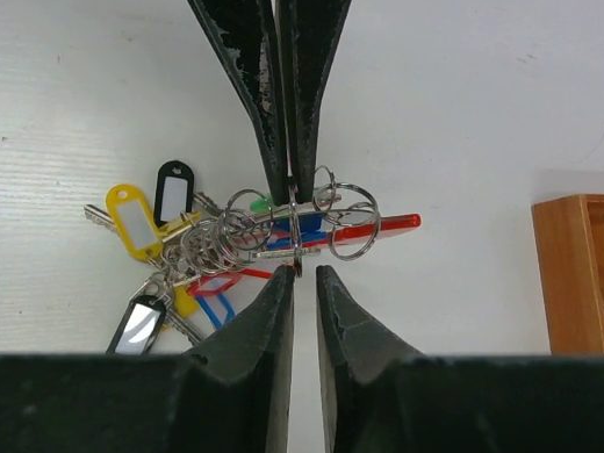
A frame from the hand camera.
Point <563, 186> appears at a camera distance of 16.2 inches.
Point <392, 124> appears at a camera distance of 13.9 inches.
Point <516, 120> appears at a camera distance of 15.8 inches.
